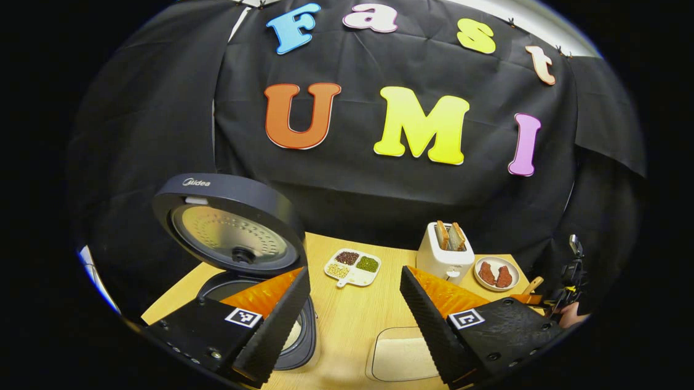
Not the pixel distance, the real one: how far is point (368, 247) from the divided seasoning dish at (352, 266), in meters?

0.133m

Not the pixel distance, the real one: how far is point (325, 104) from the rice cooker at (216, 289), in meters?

0.706m

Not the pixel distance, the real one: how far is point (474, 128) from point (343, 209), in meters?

0.620m

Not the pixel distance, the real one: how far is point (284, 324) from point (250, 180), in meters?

0.160m

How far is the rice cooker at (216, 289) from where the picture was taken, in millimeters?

263mm

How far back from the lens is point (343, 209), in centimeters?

74.3cm

